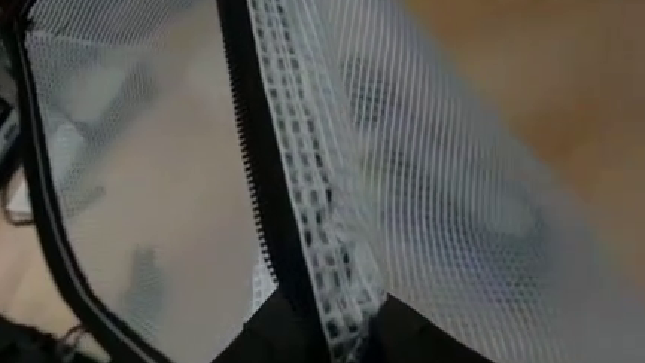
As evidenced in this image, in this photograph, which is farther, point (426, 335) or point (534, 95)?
point (534, 95)

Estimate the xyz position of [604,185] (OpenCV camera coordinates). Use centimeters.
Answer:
(12.6, 0.2, 23.2)

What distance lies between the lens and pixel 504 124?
0.920ft

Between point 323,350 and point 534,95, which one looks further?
point 534,95

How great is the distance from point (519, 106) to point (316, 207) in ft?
0.752

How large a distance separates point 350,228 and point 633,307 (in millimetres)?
161

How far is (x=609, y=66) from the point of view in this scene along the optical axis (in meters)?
0.272

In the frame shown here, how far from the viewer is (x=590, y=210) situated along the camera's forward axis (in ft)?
0.746

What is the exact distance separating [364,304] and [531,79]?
0.250m

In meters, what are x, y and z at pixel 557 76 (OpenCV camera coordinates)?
(0.129, -0.058, 0.284)

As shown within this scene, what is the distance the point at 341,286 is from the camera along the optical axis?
0.274 feet

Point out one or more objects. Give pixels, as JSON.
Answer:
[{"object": "zipper", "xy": [270, 177]}]

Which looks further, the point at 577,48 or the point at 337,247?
the point at 577,48

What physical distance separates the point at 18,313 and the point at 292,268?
412 mm

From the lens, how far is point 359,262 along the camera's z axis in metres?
0.086

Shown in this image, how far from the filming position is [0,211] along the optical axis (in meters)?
0.544

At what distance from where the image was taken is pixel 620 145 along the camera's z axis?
0.790ft

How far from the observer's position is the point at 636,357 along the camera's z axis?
180 mm
